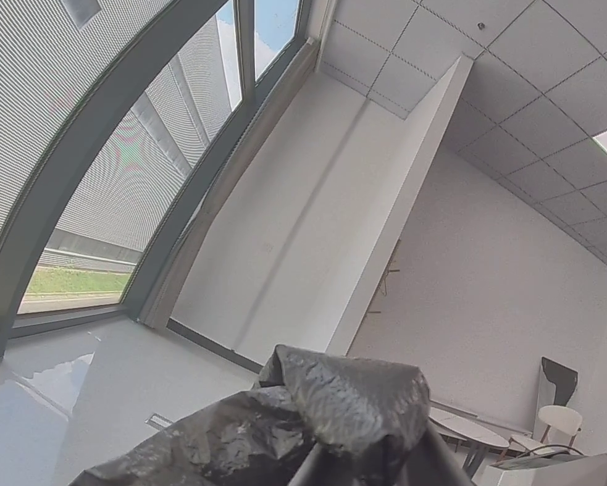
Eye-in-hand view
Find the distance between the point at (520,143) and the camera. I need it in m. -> 2.522 meters
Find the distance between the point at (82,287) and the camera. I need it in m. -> 1.787 meters
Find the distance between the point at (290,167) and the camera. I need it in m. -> 3.025 meters
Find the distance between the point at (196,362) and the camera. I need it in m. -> 2.311 meters
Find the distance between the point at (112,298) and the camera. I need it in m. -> 2.267 meters
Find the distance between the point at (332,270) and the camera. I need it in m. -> 2.690 meters
